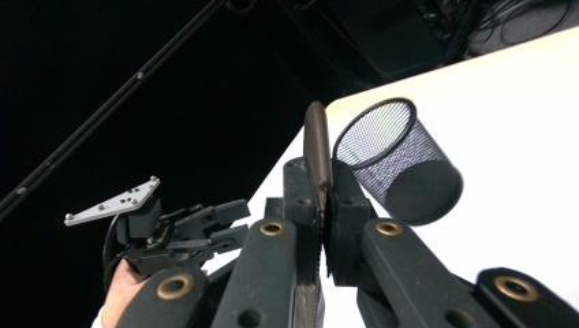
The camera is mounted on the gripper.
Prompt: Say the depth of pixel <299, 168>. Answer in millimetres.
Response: 109 mm

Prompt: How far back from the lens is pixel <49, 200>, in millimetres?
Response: 999 mm

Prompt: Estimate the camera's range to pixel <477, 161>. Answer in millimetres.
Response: 291 mm

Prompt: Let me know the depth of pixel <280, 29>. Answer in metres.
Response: 1.469 m

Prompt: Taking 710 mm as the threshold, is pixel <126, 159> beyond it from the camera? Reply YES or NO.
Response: YES

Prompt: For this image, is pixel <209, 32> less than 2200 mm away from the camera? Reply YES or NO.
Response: YES

